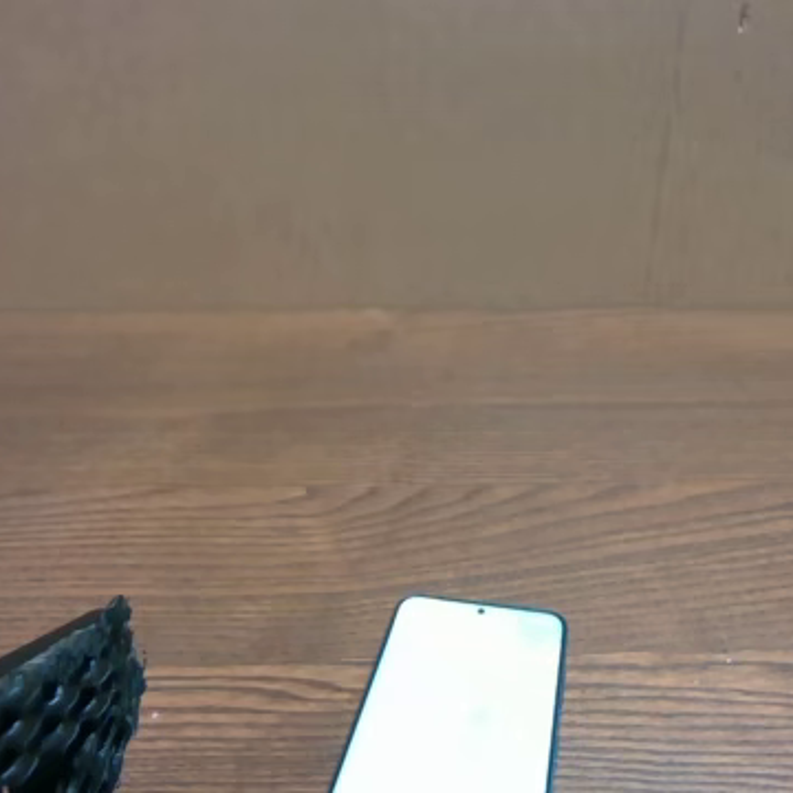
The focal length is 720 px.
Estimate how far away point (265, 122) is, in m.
0.550
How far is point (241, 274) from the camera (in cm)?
60.8
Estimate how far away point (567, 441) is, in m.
0.446
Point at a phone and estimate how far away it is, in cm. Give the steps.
Position in the image: (454, 730)
Edges: (367, 693), (558, 712)
Apparent size = sqrt((558 - 367)**2 + (712 - 693)**2) = 192 px
Real size ~ 7.4 cm
Depth = focal length * real size / apparent size = 720 * 7.4 / 192 = 27.8 cm
